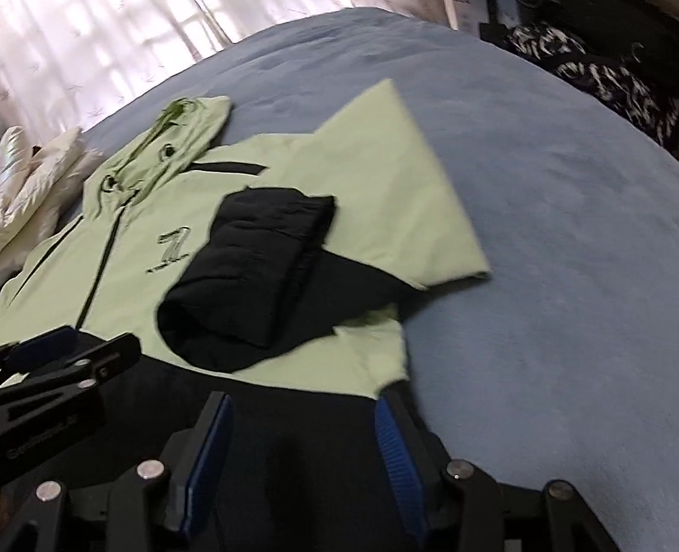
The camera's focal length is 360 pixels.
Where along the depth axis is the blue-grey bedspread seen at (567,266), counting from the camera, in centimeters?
around 17.7 cm
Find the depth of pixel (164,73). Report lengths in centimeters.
around 108.7 cm
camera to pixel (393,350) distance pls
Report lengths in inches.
around 6.7 in
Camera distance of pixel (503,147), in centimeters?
around 26.9 cm
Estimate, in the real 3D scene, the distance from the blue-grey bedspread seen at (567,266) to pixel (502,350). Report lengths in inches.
around 2.7 in
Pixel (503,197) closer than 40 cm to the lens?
yes
